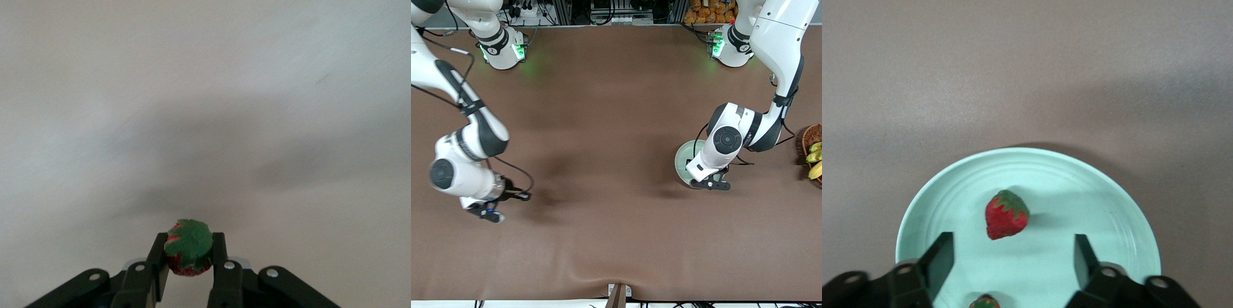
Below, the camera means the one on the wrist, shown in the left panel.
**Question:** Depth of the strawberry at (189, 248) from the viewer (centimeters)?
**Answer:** 13.7 cm

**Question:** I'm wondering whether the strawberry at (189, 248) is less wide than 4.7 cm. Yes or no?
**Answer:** Yes

